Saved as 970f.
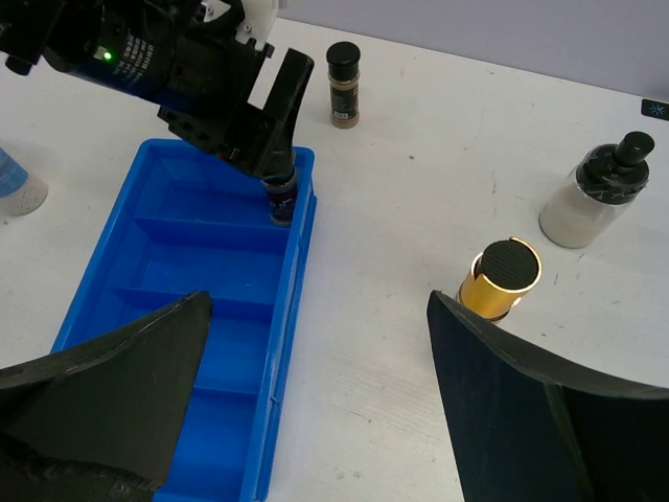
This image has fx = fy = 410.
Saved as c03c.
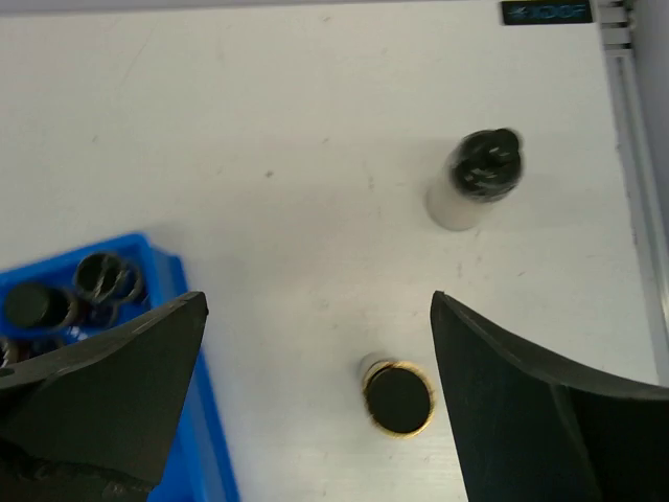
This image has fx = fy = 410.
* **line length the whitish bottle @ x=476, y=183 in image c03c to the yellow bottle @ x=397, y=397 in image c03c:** 18.9 cm
